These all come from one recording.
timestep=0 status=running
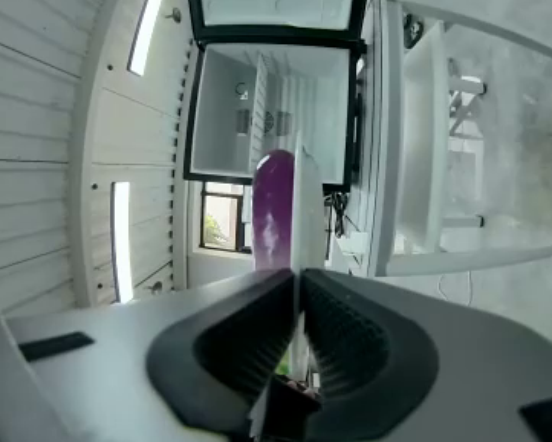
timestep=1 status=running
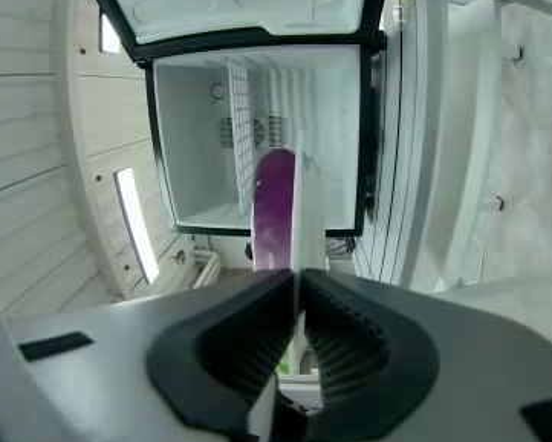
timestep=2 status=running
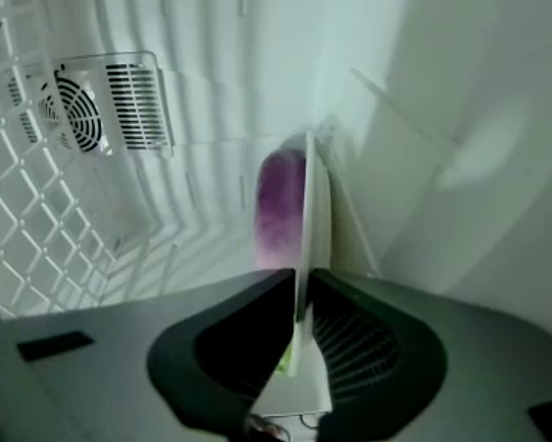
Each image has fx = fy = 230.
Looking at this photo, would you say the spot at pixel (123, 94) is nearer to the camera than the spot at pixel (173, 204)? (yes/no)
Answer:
yes
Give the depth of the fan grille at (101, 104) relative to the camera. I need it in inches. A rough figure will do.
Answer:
Measured from the camera, the fan grille at (101, 104) is 7 inches away.
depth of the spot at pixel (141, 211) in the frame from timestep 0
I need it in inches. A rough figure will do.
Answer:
The picture puts the spot at pixel (141, 211) in the frame from timestep 0 at a depth of 117 inches.
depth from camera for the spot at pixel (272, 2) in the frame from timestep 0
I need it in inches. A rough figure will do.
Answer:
The camera is separated from the spot at pixel (272, 2) in the frame from timestep 0 by 16 inches.
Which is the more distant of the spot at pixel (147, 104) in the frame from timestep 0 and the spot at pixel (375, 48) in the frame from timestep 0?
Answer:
When the spot at pixel (147, 104) in the frame from timestep 0 and the spot at pixel (375, 48) in the frame from timestep 0 are compared by camera distance, the farther is the spot at pixel (147, 104) in the frame from timestep 0.
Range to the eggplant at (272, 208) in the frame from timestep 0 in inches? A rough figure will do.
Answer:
The range from the camera to the eggplant at (272, 208) in the frame from timestep 0 is 6 inches.
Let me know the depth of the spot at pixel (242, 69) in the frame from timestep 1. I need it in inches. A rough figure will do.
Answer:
The spot at pixel (242, 69) in the frame from timestep 1 lies at roughly 19 inches from the camera.
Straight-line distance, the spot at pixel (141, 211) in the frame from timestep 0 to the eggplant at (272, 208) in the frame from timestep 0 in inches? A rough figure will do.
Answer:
A string stretched from the spot at pixel (141, 211) in the frame from timestep 0 to the eggplant at (272, 208) in the frame from timestep 0 would measure 131 inches.
